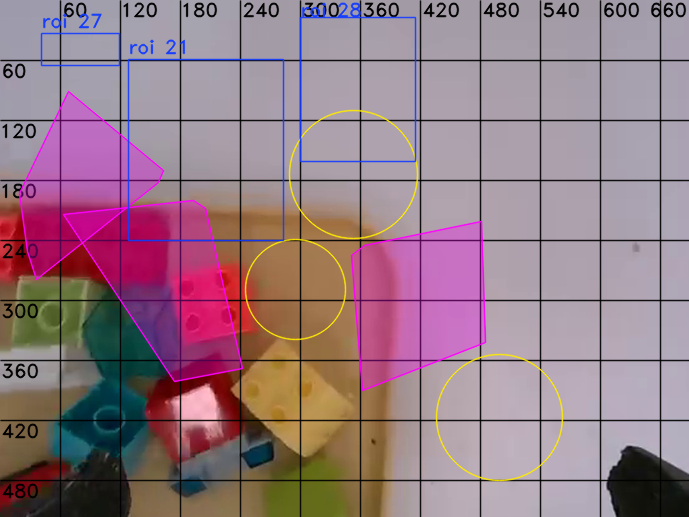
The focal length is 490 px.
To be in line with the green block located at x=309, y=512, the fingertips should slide 21 millimeters left.
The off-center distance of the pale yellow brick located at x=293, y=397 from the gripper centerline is 30 millimeters left.
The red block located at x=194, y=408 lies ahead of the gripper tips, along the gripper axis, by 98 millimeters.
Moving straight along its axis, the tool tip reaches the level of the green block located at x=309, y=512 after 74 millimeters.
